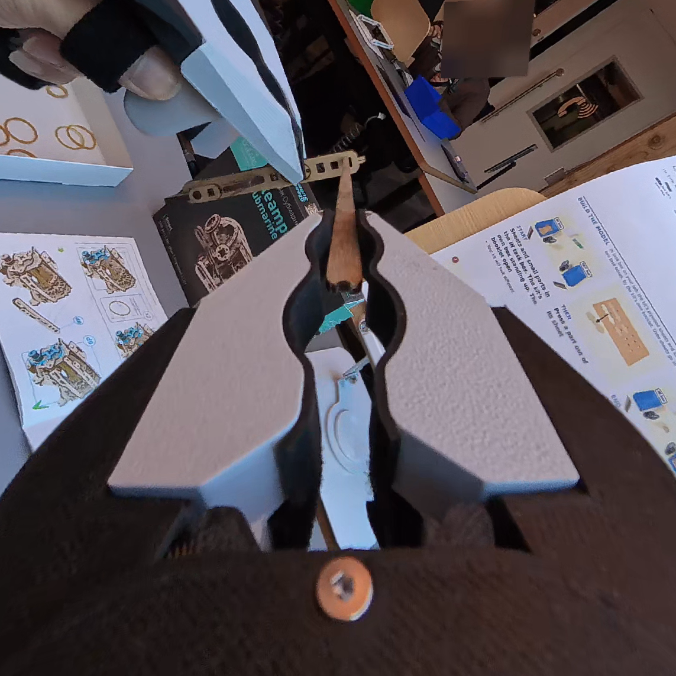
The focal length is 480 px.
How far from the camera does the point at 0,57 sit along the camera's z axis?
193 millimetres

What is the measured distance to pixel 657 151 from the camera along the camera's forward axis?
2195 mm

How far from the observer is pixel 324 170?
19.6 cm

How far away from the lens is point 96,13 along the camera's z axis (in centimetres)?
15.2

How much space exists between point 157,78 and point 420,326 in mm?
149

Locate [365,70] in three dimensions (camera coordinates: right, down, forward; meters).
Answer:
(0.114, -1.142, 1.851)

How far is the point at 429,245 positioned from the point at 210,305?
417 mm

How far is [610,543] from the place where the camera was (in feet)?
0.203

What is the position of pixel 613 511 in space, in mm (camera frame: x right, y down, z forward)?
(35, 21, 65)

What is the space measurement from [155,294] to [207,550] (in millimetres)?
446

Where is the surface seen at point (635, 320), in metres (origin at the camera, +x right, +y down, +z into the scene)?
(0.273, -0.020, 0.433)

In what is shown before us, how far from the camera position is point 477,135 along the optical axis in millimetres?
4374

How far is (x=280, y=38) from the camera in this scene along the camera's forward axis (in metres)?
2.114

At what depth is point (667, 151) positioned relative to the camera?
2.175 meters

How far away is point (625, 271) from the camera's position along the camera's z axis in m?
0.437
